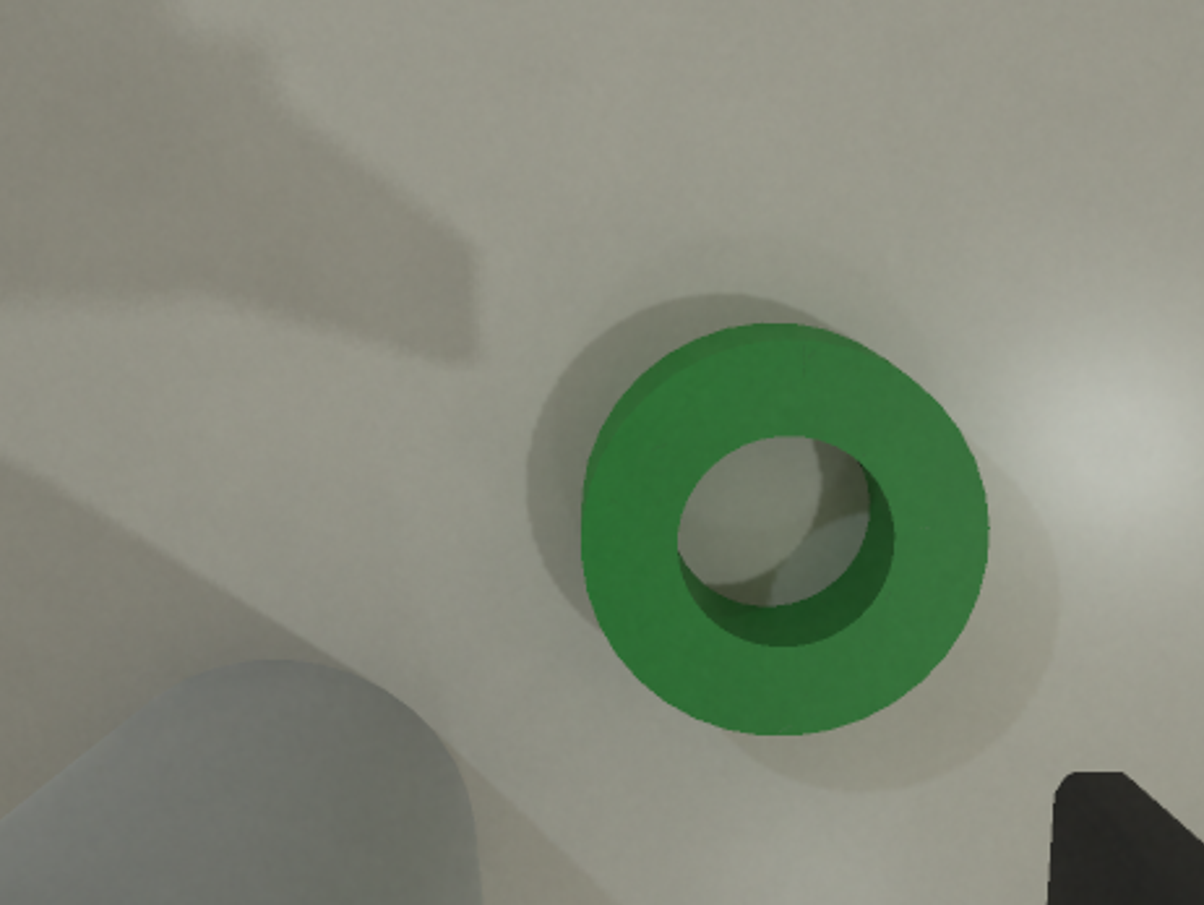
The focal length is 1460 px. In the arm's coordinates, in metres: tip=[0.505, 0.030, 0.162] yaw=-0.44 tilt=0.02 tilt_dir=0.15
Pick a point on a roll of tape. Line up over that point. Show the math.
Roll of tape: at (817, 635)
Spot straight below the gripper: (530, 488)
Error right in the image ≈ 0.043 m
Error up in the image ≈ -0.019 m
Image right, in the arm's axes = (cos(yaw), sin(yaw)) = (cos(-0.44), sin(-0.44)) = (0.905, -0.426)
Image up, in the arm's axes = (-sin(yaw), cos(yaw)) = (0.426, 0.905)
Move = error right · image right + error up · image up = 0.043 · (0.905, -0.426) + (-0.019) · (0.426, 0.905) = (0.031, -0.036) m
Goal = tip + move = (0.505, 0.030) + (0.031, -0.036) = (0.536, -0.006) m
Distance to move = √(0.031² + (-0.036)²) = 0.048 m
Lined up already (within 0.02 m)? 0.048 ≥ 0.02, so no
